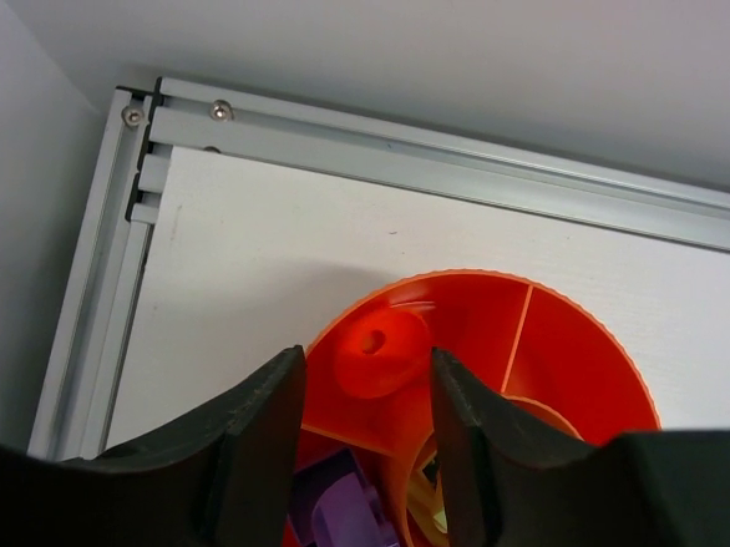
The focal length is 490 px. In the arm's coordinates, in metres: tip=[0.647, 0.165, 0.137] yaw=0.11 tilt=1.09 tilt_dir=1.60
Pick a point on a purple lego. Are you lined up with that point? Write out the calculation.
Purple lego: pixel (339, 517)
Spot straight below the gripper: (344, 378)
Offset right in the image ≈ -0.007 m
Offset up in the image ≈ -0.048 m
Image right, in the arm's axes = (cos(yaw), sin(yaw)) = (cos(0.11), sin(0.11)) = (0.994, 0.110)
Image up, in the arm's axes = (-sin(yaw), cos(yaw)) = (-0.110, 0.994)
Move = offset right × image right + offset up × image up = -0.007 × (0.994, 0.110) + (-0.048) × (-0.110, 0.994) = (-0.002, -0.048) m
New position = tip + move = (0.647, 0.165) + (-0.002, -0.048) = (0.645, 0.117) m
Length of the move = √((-0.002)² + (-0.048)²) = 0.048 m
Lined up (within 0.02 m)? 0.048 ≥ 0.02, so no
